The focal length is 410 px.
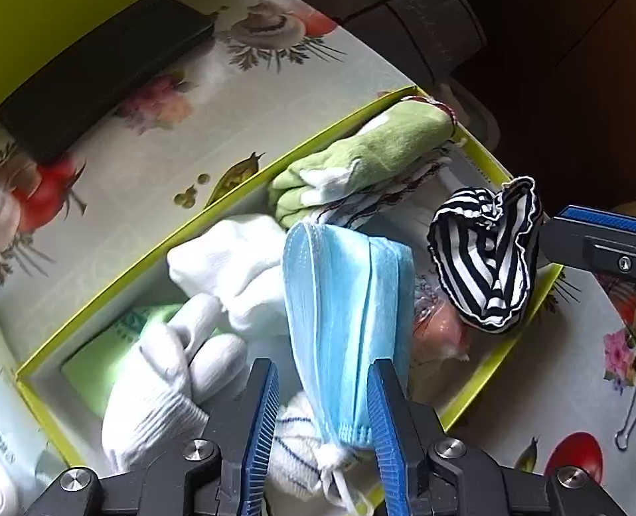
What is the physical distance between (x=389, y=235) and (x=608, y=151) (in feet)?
2.819

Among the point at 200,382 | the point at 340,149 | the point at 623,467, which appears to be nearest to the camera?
the point at 200,382

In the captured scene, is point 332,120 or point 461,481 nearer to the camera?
point 461,481

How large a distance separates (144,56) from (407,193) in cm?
20.3

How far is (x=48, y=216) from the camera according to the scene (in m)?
0.205

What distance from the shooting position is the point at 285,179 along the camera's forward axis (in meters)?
0.198

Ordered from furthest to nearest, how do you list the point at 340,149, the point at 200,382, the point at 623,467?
the point at 623,467 > the point at 340,149 > the point at 200,382

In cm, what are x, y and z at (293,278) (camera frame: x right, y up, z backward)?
(-0.9, -0.8, -15.2)

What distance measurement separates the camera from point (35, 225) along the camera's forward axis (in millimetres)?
201

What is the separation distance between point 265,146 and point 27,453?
0.213 meters

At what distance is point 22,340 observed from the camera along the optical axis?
18.0cm

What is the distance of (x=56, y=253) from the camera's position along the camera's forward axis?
19.9 cm

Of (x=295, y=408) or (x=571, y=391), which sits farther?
(x=571, y=391)

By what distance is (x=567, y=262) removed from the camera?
0.461 ft

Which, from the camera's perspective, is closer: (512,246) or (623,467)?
(512,246)

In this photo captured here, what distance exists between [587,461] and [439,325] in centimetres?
18.3

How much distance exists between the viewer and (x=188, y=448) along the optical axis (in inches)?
3.12

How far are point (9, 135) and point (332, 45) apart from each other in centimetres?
24.9

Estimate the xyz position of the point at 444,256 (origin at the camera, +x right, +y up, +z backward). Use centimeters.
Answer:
(6.6, 0.1, -20.7)

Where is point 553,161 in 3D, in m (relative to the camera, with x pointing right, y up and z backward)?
(0.591, 0.246, -0.885)

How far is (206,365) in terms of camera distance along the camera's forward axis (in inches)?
5.76

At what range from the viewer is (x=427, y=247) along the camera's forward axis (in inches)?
8.24

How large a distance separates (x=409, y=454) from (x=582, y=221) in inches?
4.65
